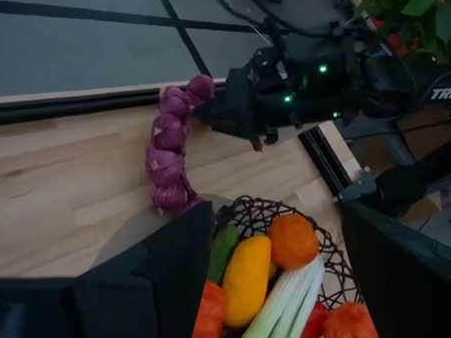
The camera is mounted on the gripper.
Operator: Once the picture is rotated 180 degrees, which would have the larger top-origin y pixel value, the cucumber located at [225, 238] or the red pepper located at [316, 321]?
Robot: the cucumber
Operator: Suppose the cucumber located at [225, 238] and the red pepper located at [316, 321] switched positions. On which side of the cucumber located at [225, 238] would the red pepper located at [316, 321] then be, left or right?
Robot: left
Operator: Which of the red pepper located at [316, 321] or the cucumber located at [225, 238] leaves more empty space between itself and the bottom of the image?
Robot: the cucumber
Operator: If the cucumber located at [225, 238] and the red pepper located at [316, 321] were both pushed rightward across the camera's view, which of the cucumber located at [225, 238] or the red pepper located at [316, 321] would be in the lead?
Robot: the red pepper
